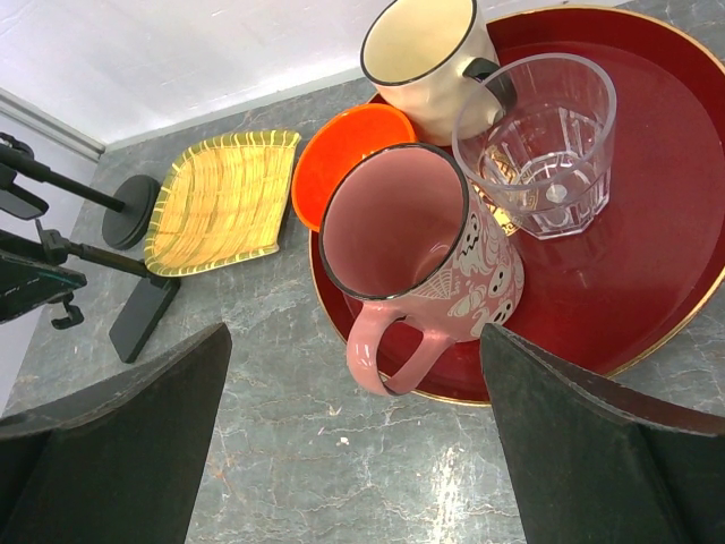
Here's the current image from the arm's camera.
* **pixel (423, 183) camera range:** 24.5 centimeters
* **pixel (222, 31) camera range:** 48.5 centimeters
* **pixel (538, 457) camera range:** 10.3 centimeters
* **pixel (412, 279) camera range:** 31.0 centimeters
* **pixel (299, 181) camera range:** 36.6 centimeters
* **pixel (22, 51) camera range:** 59.2 centimeters
